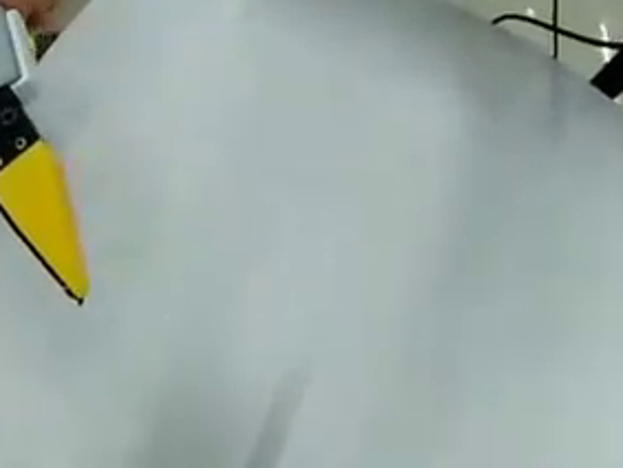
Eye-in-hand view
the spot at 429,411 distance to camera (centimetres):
21.1
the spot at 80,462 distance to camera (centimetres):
17.2
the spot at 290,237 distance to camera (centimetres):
23.3
